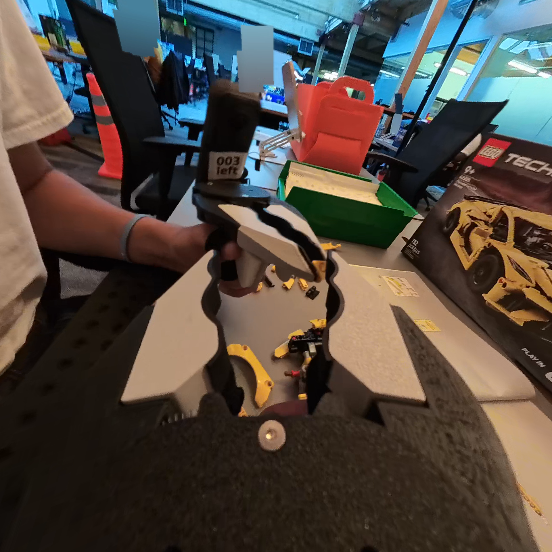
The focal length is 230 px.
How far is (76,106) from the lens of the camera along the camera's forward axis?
124.97 inches

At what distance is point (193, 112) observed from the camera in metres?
4.189

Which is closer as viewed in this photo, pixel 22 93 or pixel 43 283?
pixel 22 93

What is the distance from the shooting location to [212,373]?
7.0 cm

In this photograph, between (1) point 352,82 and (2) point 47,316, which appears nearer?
(2) point 47,316

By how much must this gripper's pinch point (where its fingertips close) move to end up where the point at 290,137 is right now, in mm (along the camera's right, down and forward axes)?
(59, -537, 769)

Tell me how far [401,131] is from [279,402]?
378.9cm

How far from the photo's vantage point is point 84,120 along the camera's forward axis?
3014 mm

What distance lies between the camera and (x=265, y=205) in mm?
222

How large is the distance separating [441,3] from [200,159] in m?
5.917

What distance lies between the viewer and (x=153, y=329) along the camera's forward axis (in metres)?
0.080

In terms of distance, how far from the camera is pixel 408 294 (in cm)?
43.1

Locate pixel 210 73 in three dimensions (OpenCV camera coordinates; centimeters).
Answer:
(-78.3, -241.4, 276.0)

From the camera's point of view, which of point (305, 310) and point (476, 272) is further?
point (476, 272)

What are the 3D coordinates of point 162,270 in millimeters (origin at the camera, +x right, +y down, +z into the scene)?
(-156, -7, 317)

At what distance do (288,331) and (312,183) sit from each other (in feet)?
1.548

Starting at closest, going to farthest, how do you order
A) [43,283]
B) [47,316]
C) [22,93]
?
1. [22,93]
2. [43,283]
3. [47,316]

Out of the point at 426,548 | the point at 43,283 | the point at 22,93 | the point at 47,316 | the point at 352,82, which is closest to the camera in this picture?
the point at 426,548

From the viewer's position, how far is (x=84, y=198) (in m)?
0.307

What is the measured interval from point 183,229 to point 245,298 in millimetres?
126

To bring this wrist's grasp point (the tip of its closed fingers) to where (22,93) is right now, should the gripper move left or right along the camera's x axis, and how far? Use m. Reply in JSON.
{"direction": "left", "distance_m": 0.238}

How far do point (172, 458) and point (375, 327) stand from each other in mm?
68

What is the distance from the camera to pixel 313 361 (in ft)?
0.809

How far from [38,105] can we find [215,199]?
0.213 metres

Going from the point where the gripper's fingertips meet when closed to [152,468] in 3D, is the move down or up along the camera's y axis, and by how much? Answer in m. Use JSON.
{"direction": "down", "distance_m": 0.052}

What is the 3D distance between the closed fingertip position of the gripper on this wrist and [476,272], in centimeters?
44.2

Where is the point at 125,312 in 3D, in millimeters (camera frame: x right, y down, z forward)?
(-164, 39, 252)
